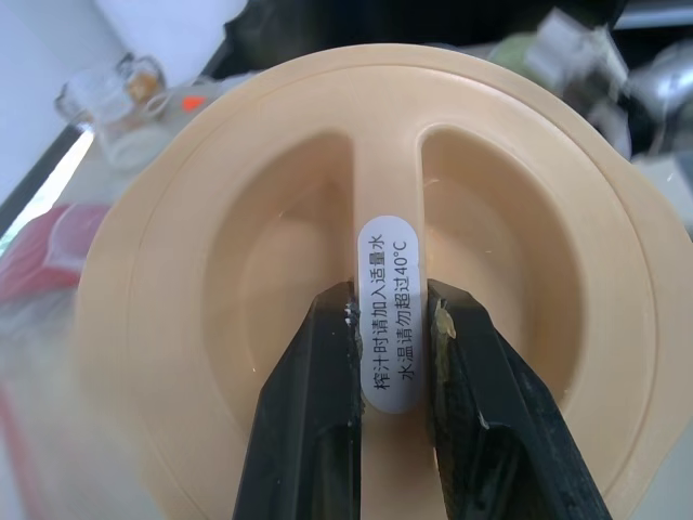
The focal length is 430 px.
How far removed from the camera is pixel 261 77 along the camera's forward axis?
0.116m

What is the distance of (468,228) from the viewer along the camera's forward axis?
0.391 ft

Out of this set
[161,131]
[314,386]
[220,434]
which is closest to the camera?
[314,386]

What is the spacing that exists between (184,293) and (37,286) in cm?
42.9

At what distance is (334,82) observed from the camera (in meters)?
0.114

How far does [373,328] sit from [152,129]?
54.1 cm

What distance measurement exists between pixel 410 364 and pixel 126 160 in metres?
0.535

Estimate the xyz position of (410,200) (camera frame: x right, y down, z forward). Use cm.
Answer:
(1.6, -1.4, 9.9)

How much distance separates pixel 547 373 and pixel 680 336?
0.030 meters

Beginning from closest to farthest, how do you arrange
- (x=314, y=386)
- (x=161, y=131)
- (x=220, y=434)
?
(x=314, y=386) < (x=220, y=434) < (x=161, y=131)

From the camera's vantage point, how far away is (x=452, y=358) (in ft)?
0.232

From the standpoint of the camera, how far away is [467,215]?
0.392 feet

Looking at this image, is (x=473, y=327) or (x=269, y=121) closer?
(x=473, y=327)

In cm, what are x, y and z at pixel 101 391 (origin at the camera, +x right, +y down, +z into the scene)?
(-5.4, 2.9, 9.4)

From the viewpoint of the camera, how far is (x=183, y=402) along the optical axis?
0.301ft

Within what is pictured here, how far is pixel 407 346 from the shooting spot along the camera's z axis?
85 mm

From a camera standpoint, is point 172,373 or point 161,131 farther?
point 161,131

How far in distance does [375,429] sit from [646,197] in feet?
0.293

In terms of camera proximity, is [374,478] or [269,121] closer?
[374,478]

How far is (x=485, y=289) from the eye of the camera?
0.115 m

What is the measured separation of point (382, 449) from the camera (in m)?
0.083

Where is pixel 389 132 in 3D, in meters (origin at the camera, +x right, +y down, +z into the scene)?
(0.012, -0.033, 0.109)

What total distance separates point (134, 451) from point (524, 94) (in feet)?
0.424
